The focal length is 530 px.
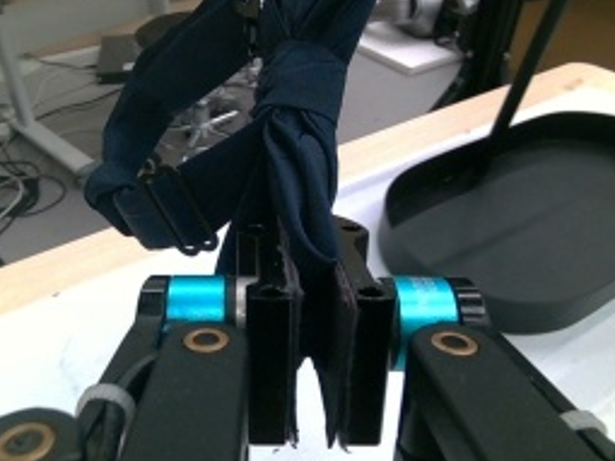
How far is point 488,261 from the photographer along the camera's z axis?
0.386 meters

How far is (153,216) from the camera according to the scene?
0.471 feet

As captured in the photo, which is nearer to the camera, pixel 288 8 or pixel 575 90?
pixel 288 8

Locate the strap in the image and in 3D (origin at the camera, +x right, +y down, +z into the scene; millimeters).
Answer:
(295, 102), at (-3, -24, 99)

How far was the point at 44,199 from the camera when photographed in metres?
1.450

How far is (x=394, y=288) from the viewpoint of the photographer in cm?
8.6

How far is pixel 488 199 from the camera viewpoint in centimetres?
44.7

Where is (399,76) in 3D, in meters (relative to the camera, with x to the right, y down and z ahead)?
(0.375, -0.647, 2.257)

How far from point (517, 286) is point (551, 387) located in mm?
319

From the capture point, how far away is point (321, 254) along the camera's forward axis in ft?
0.314

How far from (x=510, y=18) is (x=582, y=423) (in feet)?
5.078

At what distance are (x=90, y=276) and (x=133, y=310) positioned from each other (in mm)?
57

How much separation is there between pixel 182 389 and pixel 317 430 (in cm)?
23.5

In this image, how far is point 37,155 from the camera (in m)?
1.596

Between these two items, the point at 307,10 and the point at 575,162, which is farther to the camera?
the point at 575,162

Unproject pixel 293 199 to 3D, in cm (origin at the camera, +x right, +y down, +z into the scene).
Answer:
(-0.3, -0.6, 9.6)

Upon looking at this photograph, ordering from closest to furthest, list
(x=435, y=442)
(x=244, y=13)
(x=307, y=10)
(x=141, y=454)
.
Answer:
(x=141, y=454)
(x=435, y=442)
(x=307, y=10)
(x=244, y=13)

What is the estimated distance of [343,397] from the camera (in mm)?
86
